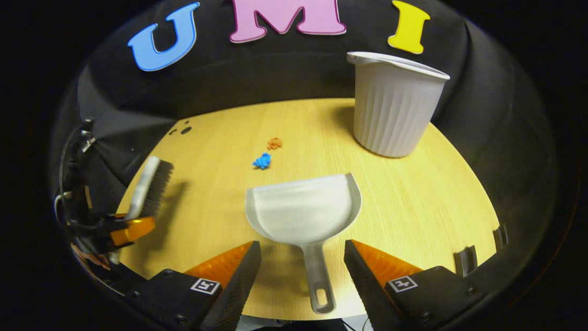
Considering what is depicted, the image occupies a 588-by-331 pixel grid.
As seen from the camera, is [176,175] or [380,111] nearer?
[380,111]

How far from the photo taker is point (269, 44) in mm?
385

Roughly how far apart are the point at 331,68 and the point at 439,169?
1.558ft

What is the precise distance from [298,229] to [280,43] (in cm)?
55.3

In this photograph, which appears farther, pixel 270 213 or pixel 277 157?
pixel 277 157

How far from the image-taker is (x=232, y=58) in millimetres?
415

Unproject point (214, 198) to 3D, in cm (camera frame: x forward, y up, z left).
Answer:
(34.4, -8.3, 17.9)

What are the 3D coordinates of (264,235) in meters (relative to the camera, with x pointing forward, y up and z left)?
(0.260, -0.131, 0.051)

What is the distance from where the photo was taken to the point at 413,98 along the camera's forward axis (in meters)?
0.229

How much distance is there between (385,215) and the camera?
0.883 ft

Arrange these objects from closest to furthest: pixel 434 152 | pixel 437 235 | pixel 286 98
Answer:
pixel 437 235 → pixel 434 152 → pixel 286 98

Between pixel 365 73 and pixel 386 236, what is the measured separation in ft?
1.127

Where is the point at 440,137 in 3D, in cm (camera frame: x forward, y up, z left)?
(40.9, 11.5, -49.3)

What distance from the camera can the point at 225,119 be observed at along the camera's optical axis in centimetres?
59.1

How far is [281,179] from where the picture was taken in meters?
0.364

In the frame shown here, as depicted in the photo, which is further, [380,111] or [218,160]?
[218,160]

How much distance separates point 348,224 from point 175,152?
58.3 cm

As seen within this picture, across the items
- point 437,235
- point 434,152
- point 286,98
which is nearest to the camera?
point 437,235

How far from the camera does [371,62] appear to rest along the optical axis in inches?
8.93

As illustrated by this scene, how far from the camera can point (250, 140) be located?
1.573 feet

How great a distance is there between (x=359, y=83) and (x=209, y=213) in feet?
1.459

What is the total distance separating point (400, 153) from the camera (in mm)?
348

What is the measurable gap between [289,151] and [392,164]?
257 millimetres
